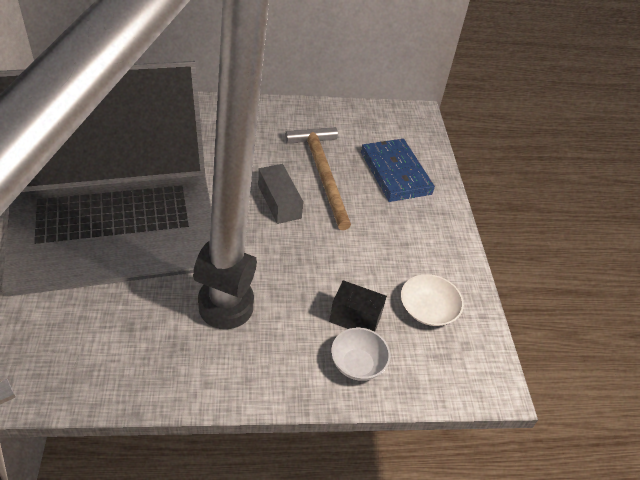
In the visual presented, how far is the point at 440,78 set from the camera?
4.873 ft

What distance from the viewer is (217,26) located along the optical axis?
135.3cm

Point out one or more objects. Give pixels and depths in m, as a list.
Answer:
- laptop (116, 190): 1.210 m
- box (397, 170): 1.307 m

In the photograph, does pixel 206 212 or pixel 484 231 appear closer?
pixel 206 212

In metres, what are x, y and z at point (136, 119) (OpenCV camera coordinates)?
(-0.341, -0.224, 1.186)

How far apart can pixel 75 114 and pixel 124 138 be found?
0.764 metres

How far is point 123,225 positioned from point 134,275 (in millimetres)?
121

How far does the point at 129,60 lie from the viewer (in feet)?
1.646

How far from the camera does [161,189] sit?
4.008 feet

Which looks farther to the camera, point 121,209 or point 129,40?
point 121,209

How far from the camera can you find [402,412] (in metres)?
0.966

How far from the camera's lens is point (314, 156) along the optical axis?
132.3 centimetres

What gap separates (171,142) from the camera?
4.001 ft

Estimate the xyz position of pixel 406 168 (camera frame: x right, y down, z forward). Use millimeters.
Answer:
(178, -147, 1314)

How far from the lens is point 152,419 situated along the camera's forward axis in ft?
3.019

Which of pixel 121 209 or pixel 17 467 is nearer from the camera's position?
pixel 121 209

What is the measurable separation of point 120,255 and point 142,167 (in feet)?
0.671

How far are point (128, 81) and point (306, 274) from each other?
1.559ft
